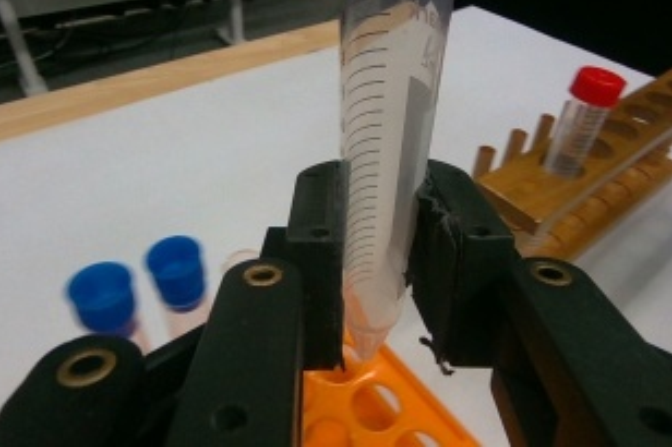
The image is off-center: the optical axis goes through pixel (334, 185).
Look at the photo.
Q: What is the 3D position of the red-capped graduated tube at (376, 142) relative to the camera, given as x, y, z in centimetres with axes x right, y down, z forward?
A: (0.6, -0.7, 7.2)
